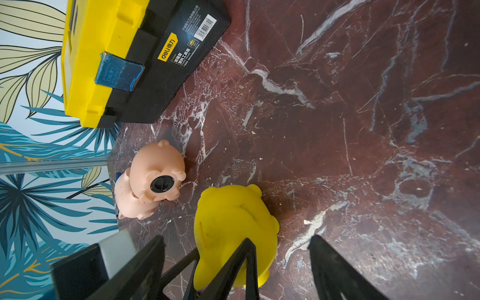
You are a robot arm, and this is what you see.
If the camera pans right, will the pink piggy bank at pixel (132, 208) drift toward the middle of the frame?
no
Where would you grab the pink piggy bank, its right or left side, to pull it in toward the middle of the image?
right
